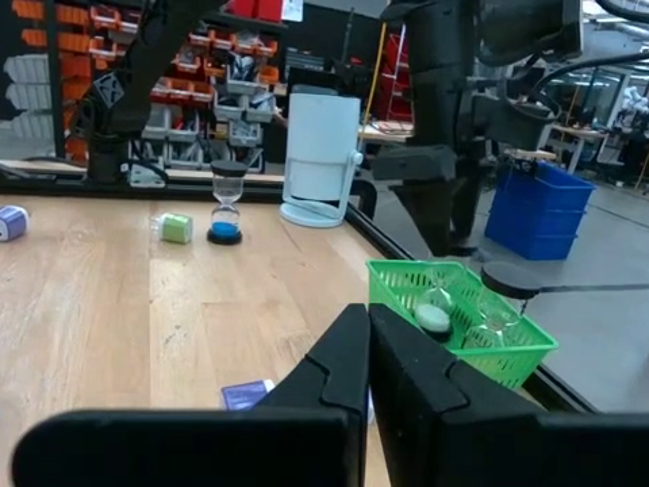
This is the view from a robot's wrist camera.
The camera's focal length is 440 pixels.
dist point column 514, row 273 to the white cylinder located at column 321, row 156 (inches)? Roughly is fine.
14
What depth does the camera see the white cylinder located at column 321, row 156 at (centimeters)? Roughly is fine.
63
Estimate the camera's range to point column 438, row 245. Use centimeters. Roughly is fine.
39
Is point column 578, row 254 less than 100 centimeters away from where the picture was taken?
no
